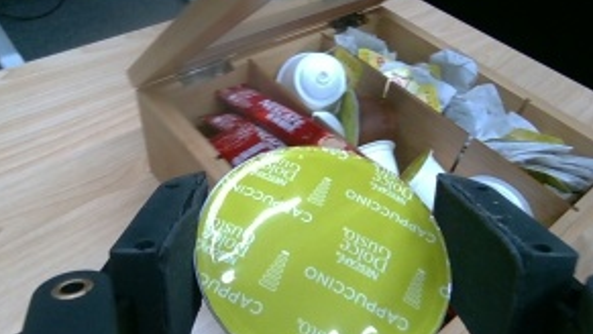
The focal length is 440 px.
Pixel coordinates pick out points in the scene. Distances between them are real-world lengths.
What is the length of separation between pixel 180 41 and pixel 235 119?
0.296 feet

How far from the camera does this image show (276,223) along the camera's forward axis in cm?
8.0

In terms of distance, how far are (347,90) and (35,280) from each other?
23.4 cm

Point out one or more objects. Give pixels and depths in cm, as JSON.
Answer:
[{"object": "box", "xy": [182, 137], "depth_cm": 24.9}, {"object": "capsule", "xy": [320, 263], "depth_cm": 7.6}]

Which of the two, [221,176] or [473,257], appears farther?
[221,176]

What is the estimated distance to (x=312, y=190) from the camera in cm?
8.6

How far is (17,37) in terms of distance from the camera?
150.3 cm

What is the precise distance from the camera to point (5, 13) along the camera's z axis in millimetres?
1598

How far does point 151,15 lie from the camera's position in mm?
1709

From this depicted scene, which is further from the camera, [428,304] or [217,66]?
[217,66]

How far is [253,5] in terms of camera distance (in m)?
0.174

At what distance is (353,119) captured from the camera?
0.963ft

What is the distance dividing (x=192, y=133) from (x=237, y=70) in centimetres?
7.4

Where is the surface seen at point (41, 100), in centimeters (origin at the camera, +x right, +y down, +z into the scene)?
(-21.5, -5.6, 36.4)

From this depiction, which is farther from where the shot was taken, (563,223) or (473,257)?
(563,223)

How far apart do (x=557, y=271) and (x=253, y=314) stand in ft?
0.147

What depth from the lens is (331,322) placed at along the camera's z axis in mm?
70

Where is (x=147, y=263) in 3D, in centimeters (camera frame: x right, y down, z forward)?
(-2.2, 1.4, 6.4)
